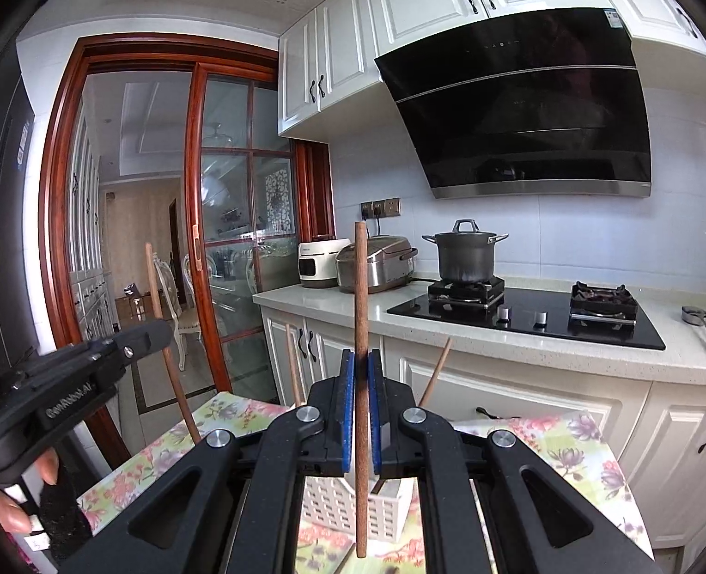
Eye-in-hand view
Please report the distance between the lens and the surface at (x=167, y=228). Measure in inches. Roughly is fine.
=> 183
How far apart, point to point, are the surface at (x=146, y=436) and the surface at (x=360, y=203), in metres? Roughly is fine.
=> 1.99
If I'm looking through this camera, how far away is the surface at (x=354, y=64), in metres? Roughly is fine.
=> 0.92
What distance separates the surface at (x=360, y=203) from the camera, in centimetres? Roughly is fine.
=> 155
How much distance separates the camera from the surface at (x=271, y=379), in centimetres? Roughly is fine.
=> 166
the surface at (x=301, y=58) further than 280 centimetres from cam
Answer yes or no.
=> no
